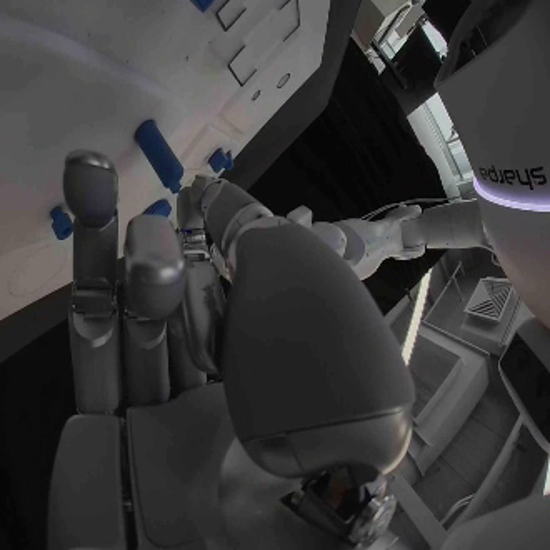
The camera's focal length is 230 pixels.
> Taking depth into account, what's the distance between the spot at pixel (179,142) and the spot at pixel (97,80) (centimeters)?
approx. 12.5 centimeters
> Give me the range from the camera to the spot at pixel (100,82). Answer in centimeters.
approx. 6.5 centimeters
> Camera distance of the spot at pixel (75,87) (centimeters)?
approx. 5.5 centimeters
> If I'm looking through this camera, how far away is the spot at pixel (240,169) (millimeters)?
approx. 466 millimeters
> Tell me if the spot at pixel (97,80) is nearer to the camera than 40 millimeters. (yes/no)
no
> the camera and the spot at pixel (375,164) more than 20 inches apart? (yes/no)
yes
